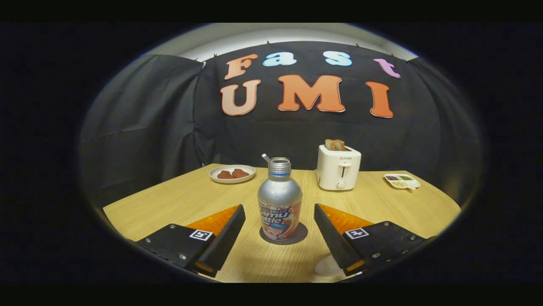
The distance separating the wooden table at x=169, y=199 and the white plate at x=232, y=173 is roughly 33.1 centimeters.
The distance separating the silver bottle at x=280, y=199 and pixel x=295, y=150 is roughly 70.2 centimeters.
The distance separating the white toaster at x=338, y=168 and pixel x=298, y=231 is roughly 27.9 centimeters.
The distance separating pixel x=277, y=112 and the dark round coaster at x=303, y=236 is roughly 80.0 centimeters.
